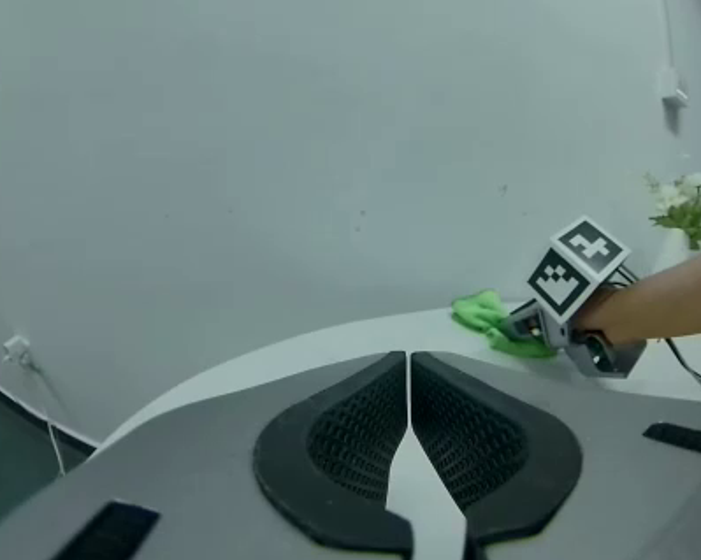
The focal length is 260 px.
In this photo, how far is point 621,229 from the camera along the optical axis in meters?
0.42

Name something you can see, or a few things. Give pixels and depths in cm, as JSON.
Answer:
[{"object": "cloth", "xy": [498, 316], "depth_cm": 35.7}]

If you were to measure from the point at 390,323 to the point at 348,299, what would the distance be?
102mm

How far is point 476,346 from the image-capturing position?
342 millimetres

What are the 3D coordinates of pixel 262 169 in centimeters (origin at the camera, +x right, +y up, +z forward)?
(-14.2, 16.7, 39.1)

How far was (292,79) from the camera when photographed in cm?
33.8

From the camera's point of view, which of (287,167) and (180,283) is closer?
(287,167)

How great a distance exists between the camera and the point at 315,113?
0.36 m

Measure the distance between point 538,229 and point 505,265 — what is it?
100 mm

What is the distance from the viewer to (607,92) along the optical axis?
0.30 m

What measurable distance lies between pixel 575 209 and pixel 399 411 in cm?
55.4

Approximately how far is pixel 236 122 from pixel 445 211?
370mm

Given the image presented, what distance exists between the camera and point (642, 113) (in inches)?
12.10

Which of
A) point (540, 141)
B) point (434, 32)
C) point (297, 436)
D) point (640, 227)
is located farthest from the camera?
point (640, 227)

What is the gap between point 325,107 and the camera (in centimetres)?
35.4

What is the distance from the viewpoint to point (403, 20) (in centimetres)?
29.1

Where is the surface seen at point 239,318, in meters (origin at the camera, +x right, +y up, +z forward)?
(-0.199, -0.072, 0.484)

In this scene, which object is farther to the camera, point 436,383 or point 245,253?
point 245,253
